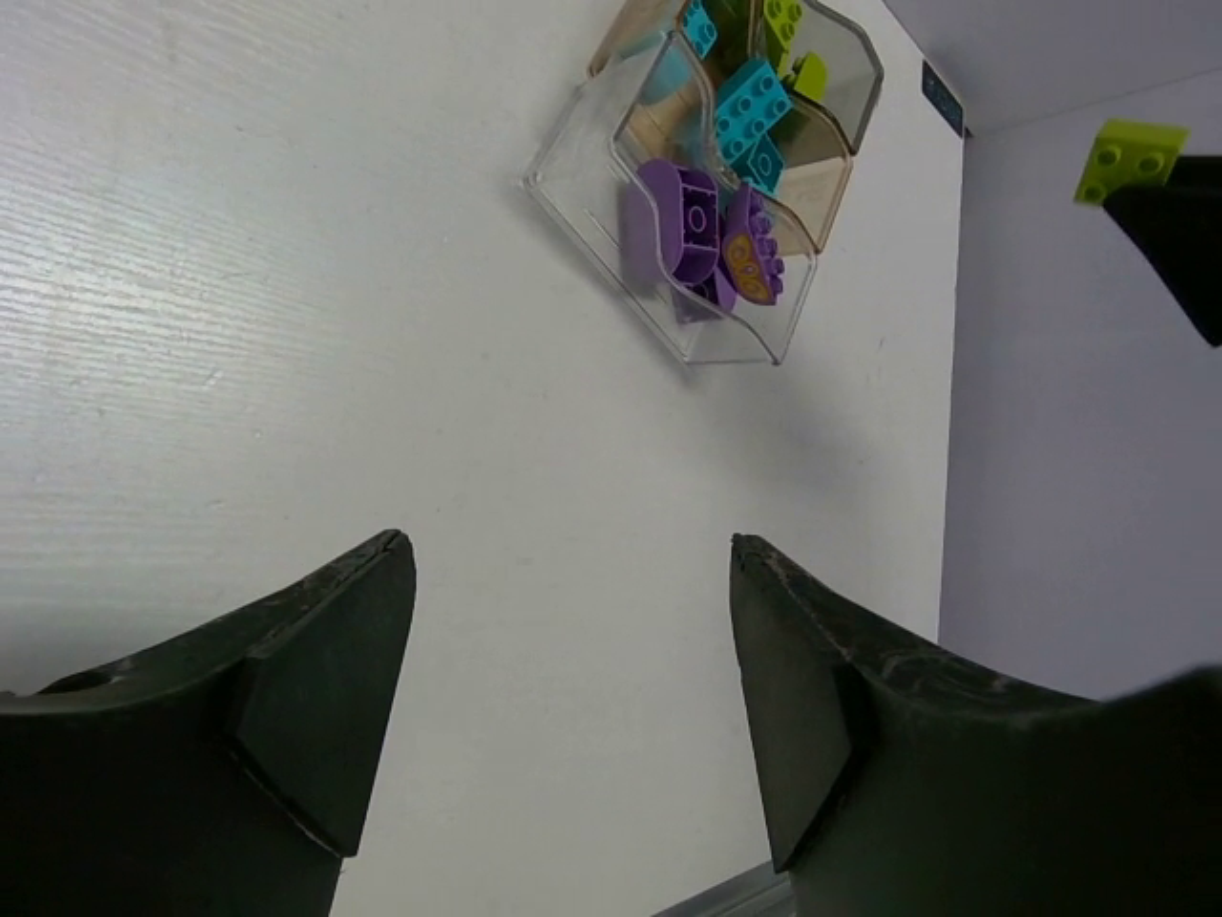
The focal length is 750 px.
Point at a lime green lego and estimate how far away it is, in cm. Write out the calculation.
Location: (1131, 153)
Edge pixels: (1093, 151), (1166, 177)
Size in the image = √((1166 - 1093)² + (177 - 151)²) = 77 px
True size ≈ 3.3 cm
Depth = focal length · true size / size in the image = 750 · 3.3 / 77 = 32.1 cm
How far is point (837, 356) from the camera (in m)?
0.59
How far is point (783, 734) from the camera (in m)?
0.10
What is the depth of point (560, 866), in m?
0.39
